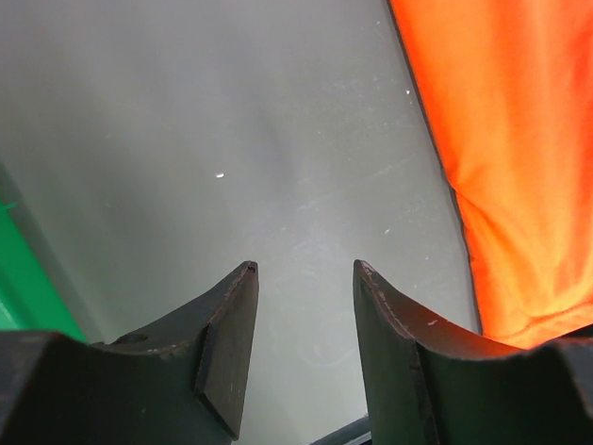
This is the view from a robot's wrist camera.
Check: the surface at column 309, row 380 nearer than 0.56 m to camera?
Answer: Yes.
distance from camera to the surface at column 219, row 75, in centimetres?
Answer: 21.3 cm.
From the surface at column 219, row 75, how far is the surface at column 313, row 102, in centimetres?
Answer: 5.8 cm.
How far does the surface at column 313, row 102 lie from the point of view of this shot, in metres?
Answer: 0.226 m.
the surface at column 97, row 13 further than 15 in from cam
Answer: No.
